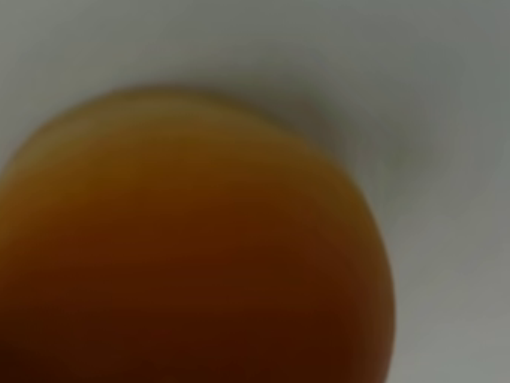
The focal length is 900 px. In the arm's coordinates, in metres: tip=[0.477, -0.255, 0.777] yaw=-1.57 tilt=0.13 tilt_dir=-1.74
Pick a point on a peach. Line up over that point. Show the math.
Peach: pixel (166, 279)
Going straight down, the gripper lands at: (241, 347)
Error right in the picture ≈ -0.009 m
Error up in the picture ≈ 0.008 m
Picture right, in the arm's axes = (cos(yaw), sin(yaw)) = (cos(-1.57), sin(-1.57)) = (0.001, -1.000)
Picture up, in the arm's axes = (-sin(yaw), cos(yaw)) = (1.000, 0.001)
Move = error right · picture right + error up · picture up = -0.009 · (0.001, -1.000) + 0.008 · (1.000, 0.001) = (0.008, 0.009) m
Target = tip + move = (0.477, -0.255) + (0.008, 0.009) = (0.485, -0.246) m
Length of the move = √(0.008² + 0.009²) = 0.012 m
Lined up to begin with (within 0.02 m)? 0.012 < 0.02, so yes
